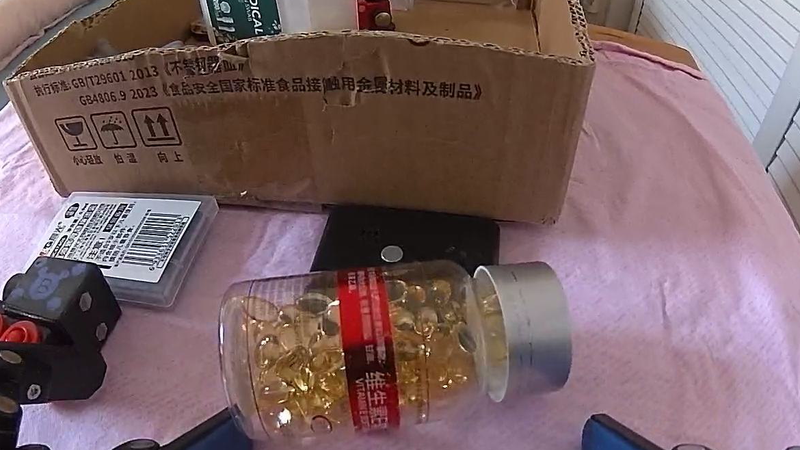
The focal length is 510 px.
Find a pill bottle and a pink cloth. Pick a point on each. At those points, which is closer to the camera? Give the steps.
Pill bottle: at (324, 355), depth ≈ 12.3 cm
Pink cloth: at (703, 331), depth ≈ 17.5 cm
Comparison: 12.3 < 17.5
Closer to the camera: pill bottle
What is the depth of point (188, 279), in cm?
18.7
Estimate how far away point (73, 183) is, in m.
0.208
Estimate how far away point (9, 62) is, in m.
0.553
